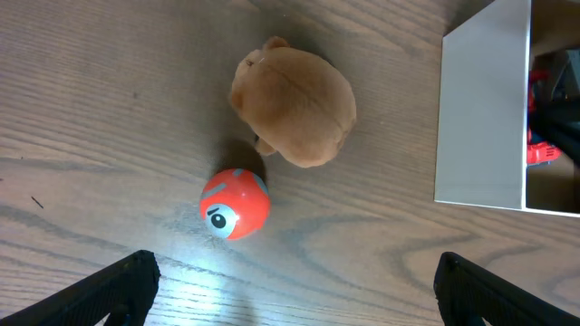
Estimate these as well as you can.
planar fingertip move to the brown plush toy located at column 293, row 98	1 mm to the right, 20 mm up.
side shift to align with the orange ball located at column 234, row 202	43 mm to the left.
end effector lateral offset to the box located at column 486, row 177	165 mm to the right.
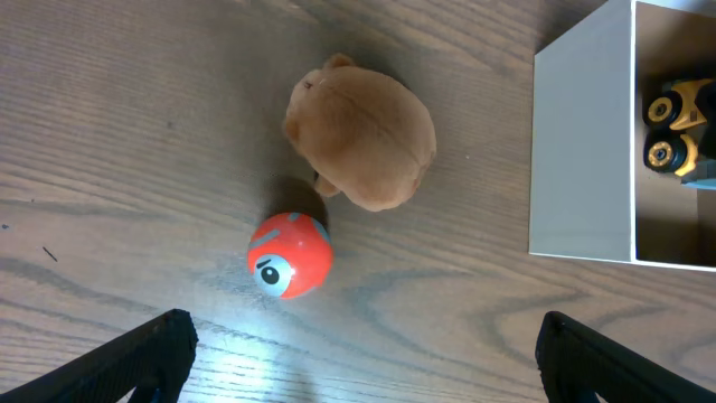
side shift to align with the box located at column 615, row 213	165 mm to the right.
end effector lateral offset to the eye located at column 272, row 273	55 mm to the left.
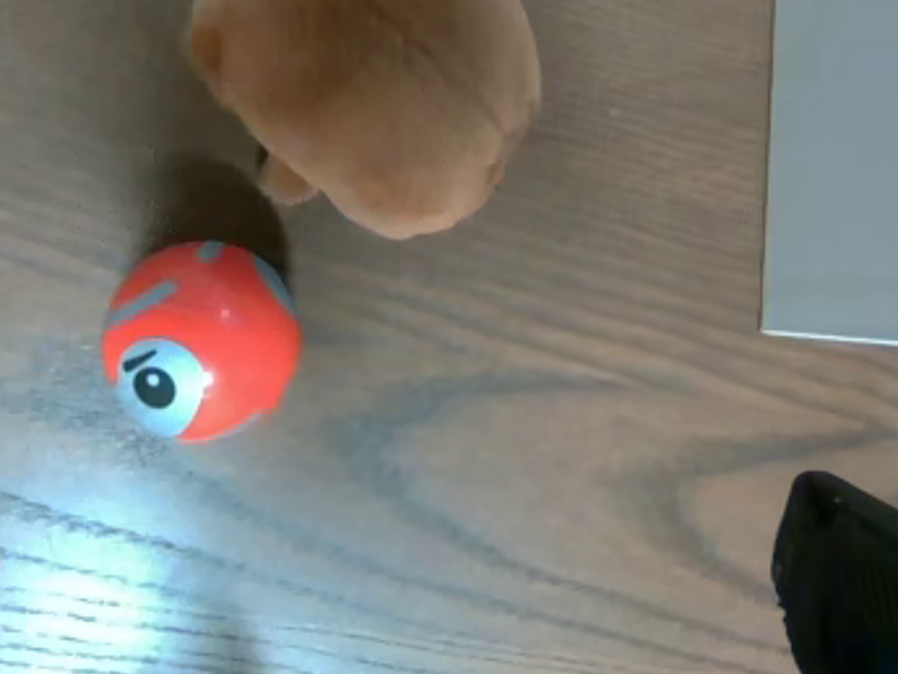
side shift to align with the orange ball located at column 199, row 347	44 mm to the left.
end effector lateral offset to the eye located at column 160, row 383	55 mm to the left.
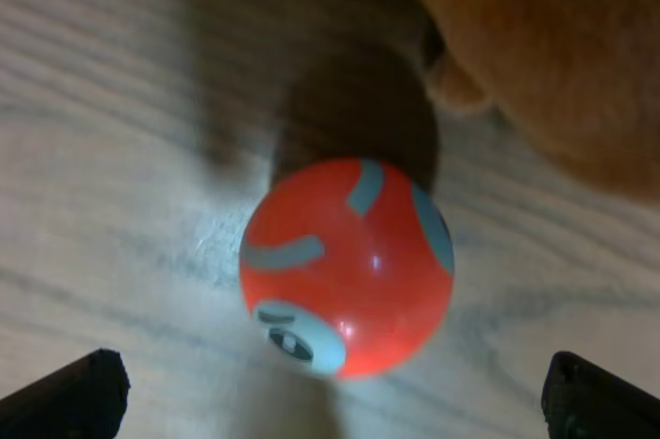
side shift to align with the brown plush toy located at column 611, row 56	44 mm to the right.
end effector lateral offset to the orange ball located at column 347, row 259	5 mm to the right.
